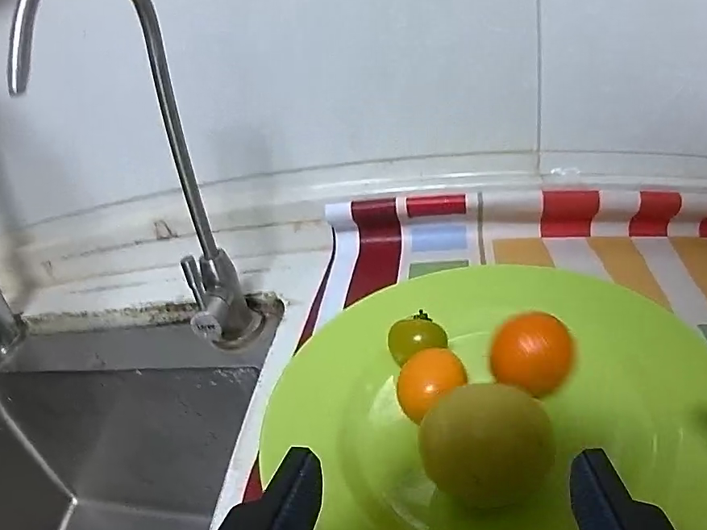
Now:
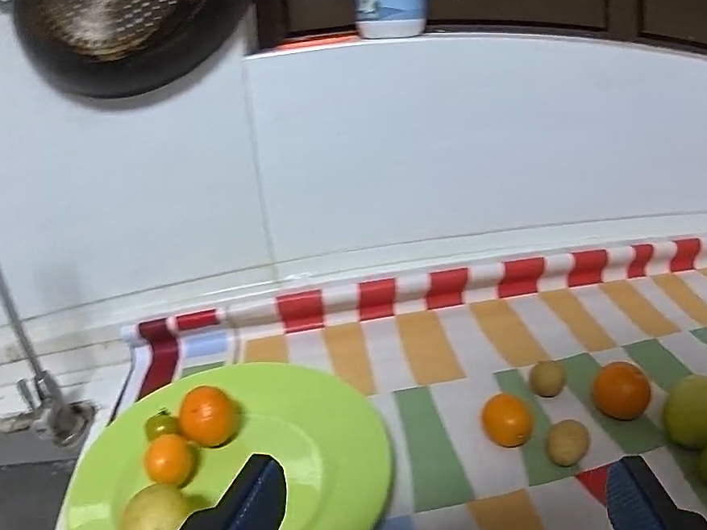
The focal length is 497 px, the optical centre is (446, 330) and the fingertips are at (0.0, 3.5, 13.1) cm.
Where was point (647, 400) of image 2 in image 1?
out of view
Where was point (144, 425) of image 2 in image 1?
[389, 331]
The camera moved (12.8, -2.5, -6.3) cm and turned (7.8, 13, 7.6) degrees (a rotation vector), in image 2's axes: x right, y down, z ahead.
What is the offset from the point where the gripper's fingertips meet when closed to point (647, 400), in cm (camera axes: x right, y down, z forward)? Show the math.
Match in image 1: out of view, so can't triangulate
Depth by eye: about 31.8 cm
Right of the camera: about 13.8 cm
Down from the camera: about 4.8 cm
From the fingertips = (right, down, depth) - fingertips = (13.8, 4.8, 31.8) - (0.0, 3.5, 13.1) = (13.8, 1.3, 18.7) cm
Between the fingers? no
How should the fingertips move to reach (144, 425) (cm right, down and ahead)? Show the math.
Match in image 1: (389, 331)
Lens distortion: too large to triangulate
Depth by eye: about 29.2 cm
Right of the camera: about -20.7 cm
Down from the camera: about 6.5 cm
From the fingertips = (right, down, depth) - fingertips = (-20.7, 6.5, 29.2) - (0.0, 3.5, 13.1) = (-20.7, 3.0, 16.1) cm
Between the fingers? no
